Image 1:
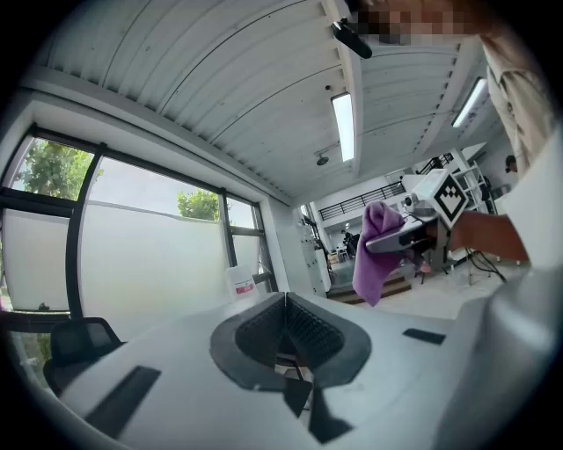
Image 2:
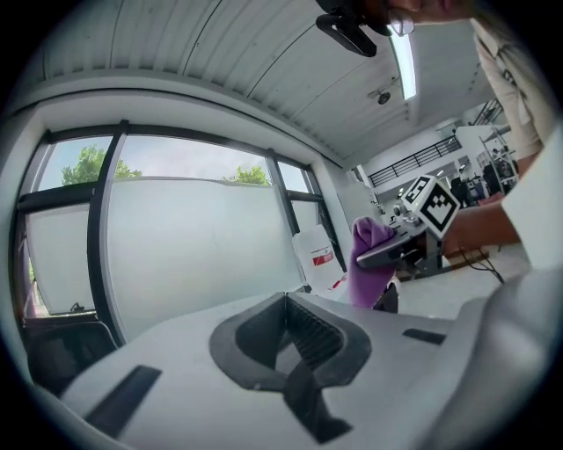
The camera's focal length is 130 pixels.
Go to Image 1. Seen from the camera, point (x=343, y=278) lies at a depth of 4.09 m.
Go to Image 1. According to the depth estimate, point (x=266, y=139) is 1.68 m from the camera.
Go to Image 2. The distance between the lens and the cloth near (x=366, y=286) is 0.22 m.
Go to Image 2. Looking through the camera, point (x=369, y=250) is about 0.21 m away.
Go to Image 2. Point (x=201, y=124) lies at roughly 1.03 m from the camera.
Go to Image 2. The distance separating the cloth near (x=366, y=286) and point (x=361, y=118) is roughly 2.74 m.
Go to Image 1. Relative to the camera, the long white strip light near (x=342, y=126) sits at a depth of 1.25 m.
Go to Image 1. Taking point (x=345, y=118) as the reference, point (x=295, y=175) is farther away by 1.61 m.
